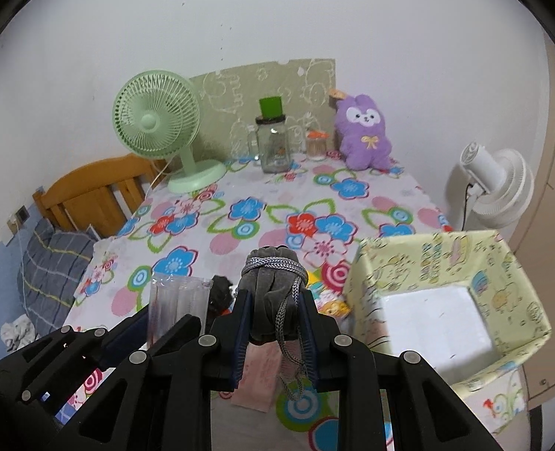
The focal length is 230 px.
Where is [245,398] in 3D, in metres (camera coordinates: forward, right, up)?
(0.177, -0.032, -0.170)

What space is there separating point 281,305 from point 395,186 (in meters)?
0.45

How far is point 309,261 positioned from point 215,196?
0.29 m

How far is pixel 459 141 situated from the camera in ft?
1.85

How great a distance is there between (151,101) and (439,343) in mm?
606

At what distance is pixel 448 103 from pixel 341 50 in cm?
38.1

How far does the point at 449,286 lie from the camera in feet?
0.74

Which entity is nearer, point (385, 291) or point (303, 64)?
point (385, 291)

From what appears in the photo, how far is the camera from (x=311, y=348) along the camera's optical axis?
0.07 metres

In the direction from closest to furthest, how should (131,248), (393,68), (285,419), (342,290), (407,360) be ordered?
(407,360) < (285,419) < (342,290) < (131,248) < (393,68)

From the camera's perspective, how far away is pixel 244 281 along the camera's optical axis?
12.8 cm

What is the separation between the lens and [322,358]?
0.226 ft

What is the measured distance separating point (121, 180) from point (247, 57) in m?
0.60

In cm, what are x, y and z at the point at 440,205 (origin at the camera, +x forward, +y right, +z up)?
(73.0, 64.3, 9.0)

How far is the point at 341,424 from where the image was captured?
0.144 ft

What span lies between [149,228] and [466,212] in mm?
905

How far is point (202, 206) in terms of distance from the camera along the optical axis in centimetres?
47.9

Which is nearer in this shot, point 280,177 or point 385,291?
point 385,291

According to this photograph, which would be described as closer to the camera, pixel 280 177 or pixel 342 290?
pixel 342 290

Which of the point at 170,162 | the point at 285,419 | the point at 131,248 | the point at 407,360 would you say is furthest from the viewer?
the point at 170,162

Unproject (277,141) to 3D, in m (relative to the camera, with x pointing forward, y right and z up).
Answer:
(0.507, 0.001, 0.195)

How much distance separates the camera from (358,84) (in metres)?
0.52

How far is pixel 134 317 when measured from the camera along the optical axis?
0.10 m
